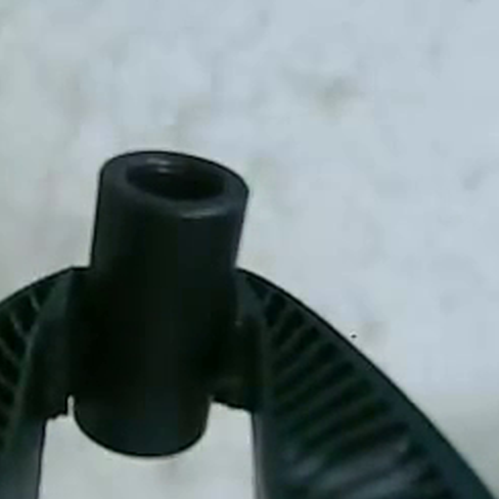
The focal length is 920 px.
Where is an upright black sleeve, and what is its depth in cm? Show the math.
Pixel: (162, 283)
Opposite edges: (131, 454), (184, 154)
Apparent span = √((184 − 131)² + (454 − 154)²) = 305 px
Actual span ≈ 4.2 cm
Distance from the camera = focal length × actual span / apparent span = 920 × 4.2 / 305 = 12.7 cm
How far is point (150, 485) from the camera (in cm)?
19.3
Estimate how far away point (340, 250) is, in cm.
23.0
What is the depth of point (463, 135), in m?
0.26
